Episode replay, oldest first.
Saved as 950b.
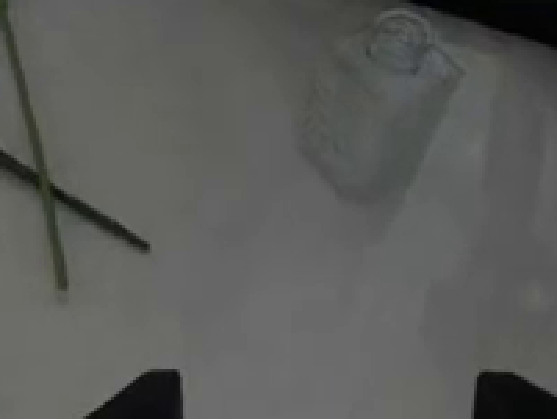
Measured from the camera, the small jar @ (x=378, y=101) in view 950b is 43.5 cm away.
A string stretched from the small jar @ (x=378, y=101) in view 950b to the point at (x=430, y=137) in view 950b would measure 4.7 cm.
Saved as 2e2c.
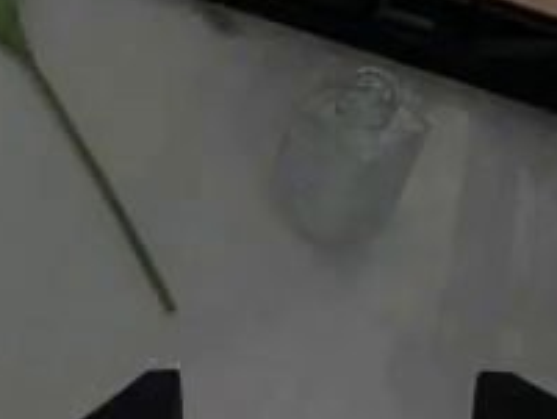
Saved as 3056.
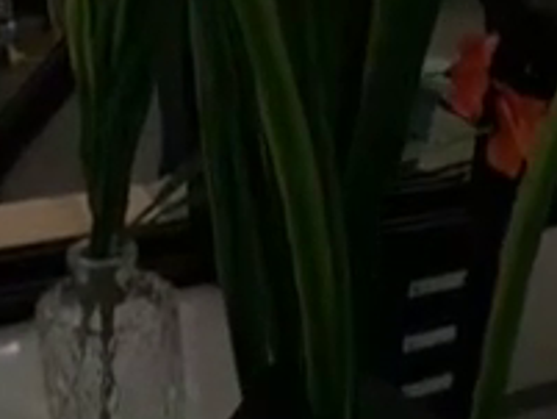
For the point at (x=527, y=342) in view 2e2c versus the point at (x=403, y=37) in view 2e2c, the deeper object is the point at (x=403, y=37) in view 2e2c.
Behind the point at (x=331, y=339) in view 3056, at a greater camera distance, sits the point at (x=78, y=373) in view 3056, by 29.6 cm.
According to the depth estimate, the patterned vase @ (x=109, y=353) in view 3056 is 39.3 cm from the camera.
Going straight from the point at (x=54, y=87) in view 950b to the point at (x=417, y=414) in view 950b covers 25.9 cm.
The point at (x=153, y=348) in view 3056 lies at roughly 40.1 cm from the camera.
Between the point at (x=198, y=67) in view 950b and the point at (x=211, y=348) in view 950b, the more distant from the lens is the point at (x=198, y=67) in view 950b.
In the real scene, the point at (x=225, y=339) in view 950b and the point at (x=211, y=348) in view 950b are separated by 0.8 cm, point to point.
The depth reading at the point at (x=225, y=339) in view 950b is 41.5 cm.
